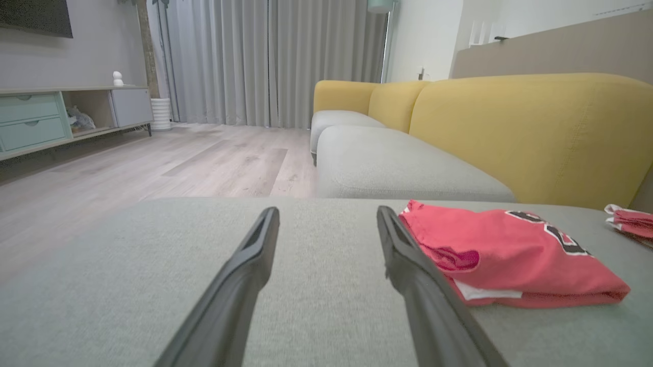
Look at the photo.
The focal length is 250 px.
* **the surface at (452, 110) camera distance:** 45.0 in
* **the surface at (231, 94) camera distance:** 134.8 in
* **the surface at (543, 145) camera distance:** 26.4 in
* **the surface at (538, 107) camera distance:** 27.3 in
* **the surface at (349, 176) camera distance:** 27.7 in
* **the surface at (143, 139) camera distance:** 94.8 in
